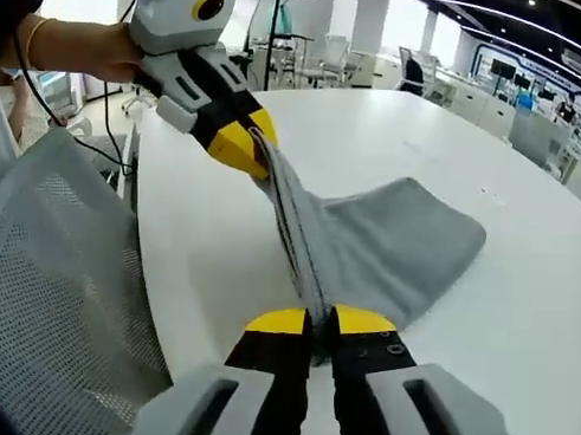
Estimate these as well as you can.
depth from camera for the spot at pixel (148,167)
Approx. 38.6 centimetres.

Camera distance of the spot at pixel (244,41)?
Approx. 65.4 centimetres.

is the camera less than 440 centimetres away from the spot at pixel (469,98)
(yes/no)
Yes.

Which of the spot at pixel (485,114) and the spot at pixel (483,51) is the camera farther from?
The spot at pixel (483,51).

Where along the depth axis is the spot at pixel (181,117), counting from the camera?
Approx. 15.1 centimetres.

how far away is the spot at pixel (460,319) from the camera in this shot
Approx. 21.1 centimetres.

